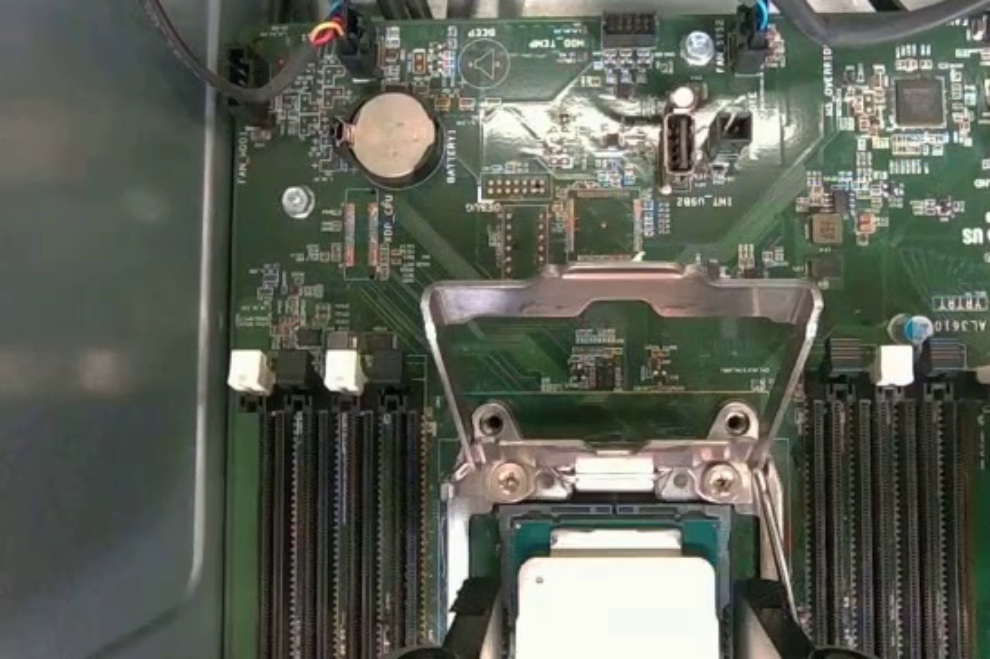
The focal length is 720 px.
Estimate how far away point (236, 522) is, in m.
0.16
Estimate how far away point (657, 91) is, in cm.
16.9
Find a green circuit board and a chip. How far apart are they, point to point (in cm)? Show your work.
Green circuit board: at (871, 191), depth ≈ 16.6 cm
Chip: at (918, 102), depth ≈ 16.6 cm
Gap in the image plane ≈ 2.4 cm
Depth gap = 16.6 − 16.6 = 0.0 cm
Distance = √(gap in the image plane² + depth gap²) = √(2.4² + 0.0²) = 2.4 cm
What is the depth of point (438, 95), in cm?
17.0
